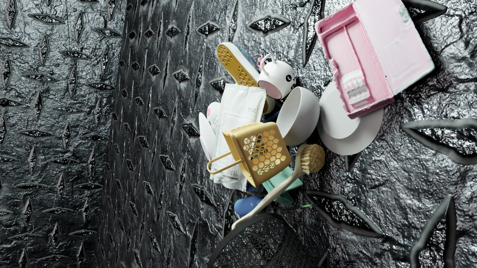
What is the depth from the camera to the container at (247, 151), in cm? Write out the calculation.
Opposite edges: (207, 163), (290, 163)
Actual size parallel to the image plane ≈ 18.4 cm
Size in pixels = 290 − 207 = 83 px
Focal length ≈ 340 px
Depth = focal length × actual size / size in pixels = 340 × 18.4 / 83 = 75.4 cm
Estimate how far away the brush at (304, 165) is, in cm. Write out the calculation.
Opposite edges: (306, 144), (232, 229)
Actual size parallel to the image plane ≈ 25.0 cm
Size in pixels = √((306 − 232)² + (229 − 144)²) = 113 px
Depth = focal length × actual size / size in pixels = 340 × 25.0 / 113 = 75.2 cm
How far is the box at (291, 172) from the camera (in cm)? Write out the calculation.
Opposite edges: (264, 186), (306, 145)
Actual size parallel to the image plane ≈ 14.7 cm
Size in pixels = √((306 − 264)² + (186 − 145)²) = 59 px
Depth = focal length × actual size / size in pixels = 340 × 14.7 / 59 = 84.7 cm
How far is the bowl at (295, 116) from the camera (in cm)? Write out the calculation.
Opposite edges: (312, 92), (285, 144)
Actual size parallel to the image plane ≈ 13.3 cm
Size in pixels = √((312 − 285)² + (144 − 92)²) = 59 px
Depth = focal length × actual size / size in pixels = 340 × 13.3 / 59 = 76.6 cm
